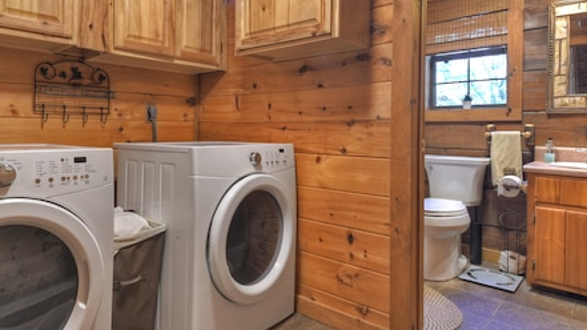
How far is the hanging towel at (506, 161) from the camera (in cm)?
256.4
